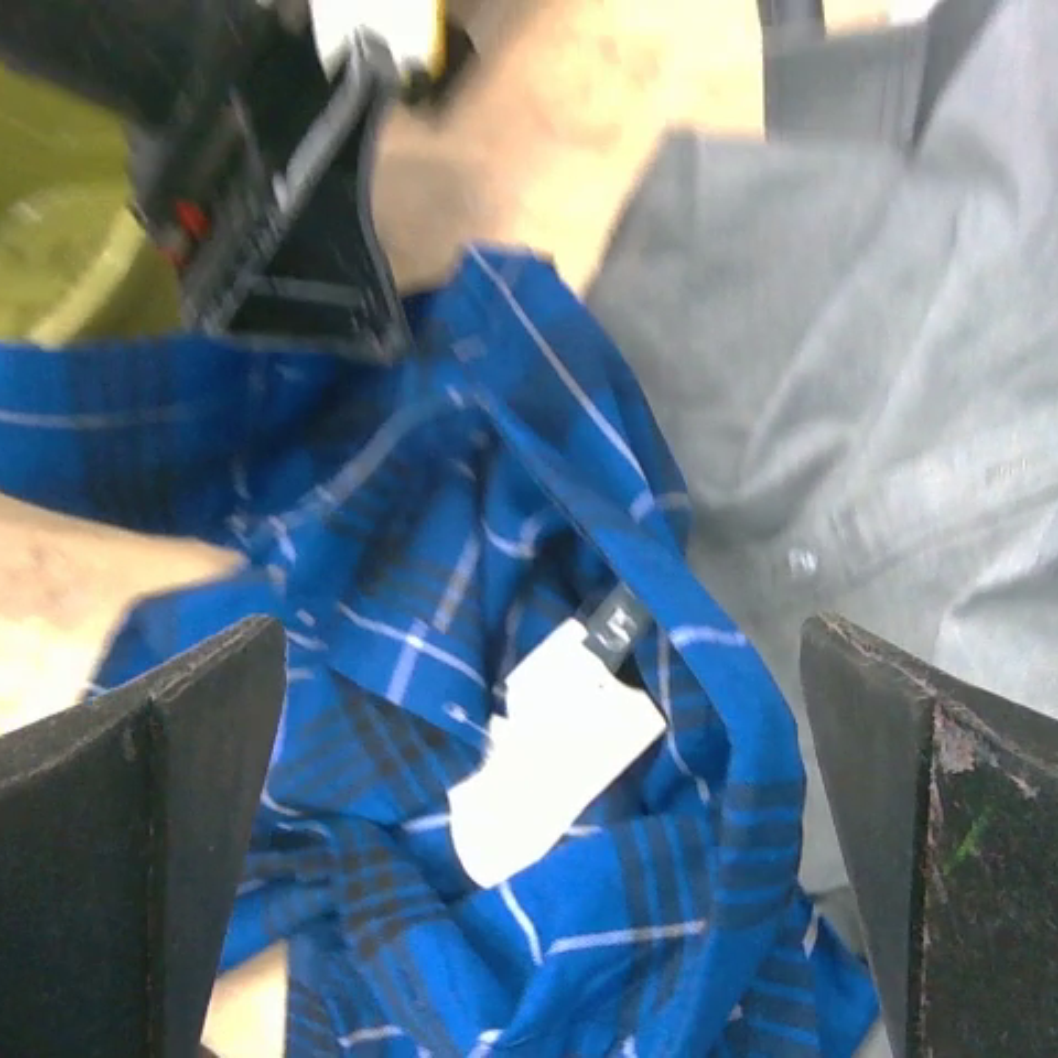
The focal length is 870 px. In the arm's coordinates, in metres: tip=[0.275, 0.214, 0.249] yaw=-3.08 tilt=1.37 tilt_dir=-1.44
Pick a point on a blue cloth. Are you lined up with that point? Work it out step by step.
Blue cloth: at (441, 505)
Going straight down, the gripper lands at: (701, 786)
Offset right in the picture ≈ -0.096 m
Offset up in the picture ≈ 0.118 m
Picture right, in the arm's axes = (cos(yaw), sin(yaw)) = (cos(-3.08), sin(-3.08)) = (-0.998, -0.062)
Picture up, in the arm's axes = (-sin(yaw), cos(yaw)) = (0.062, -0.998)
Move = offset right × picture right + offset up × picture up = -0.096 × (-0.998, -0.062) + 0.118 × (0.062, -0.998) = (0.103, -0.112) m
Goal = tip + move = (0.275, 0.214) + (0.103, -0.112) = (0.378, 0.102) m
Length of the move = √(0.103² + (-0.112)²) = 0.152 m
Lined up (within 0.02 m)? 0.152 ≥ 0.02, so no
